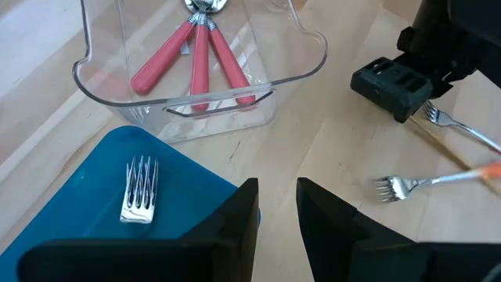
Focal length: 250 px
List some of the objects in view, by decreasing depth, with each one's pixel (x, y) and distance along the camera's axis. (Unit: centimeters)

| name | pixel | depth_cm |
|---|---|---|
| clear plastic bin | [268, 39] | 31.1 |
| wooden chopstick | [455, 157] | 29.8 |
| silver fork | [393, 188] | 26.8 |
| silver fork | [140, 195] | 21.5 |
| blue tray | [88, 205] | 19.7 |

